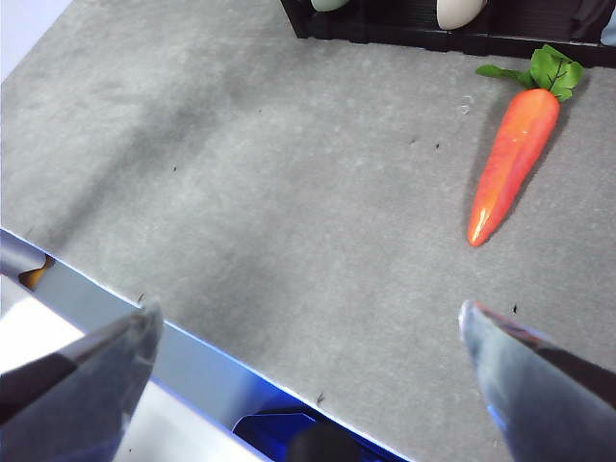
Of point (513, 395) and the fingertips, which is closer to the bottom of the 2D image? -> point (513, 395)
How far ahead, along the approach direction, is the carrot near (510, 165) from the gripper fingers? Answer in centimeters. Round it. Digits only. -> 22
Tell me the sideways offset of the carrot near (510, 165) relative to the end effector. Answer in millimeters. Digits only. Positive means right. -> 154
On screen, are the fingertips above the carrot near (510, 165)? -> no
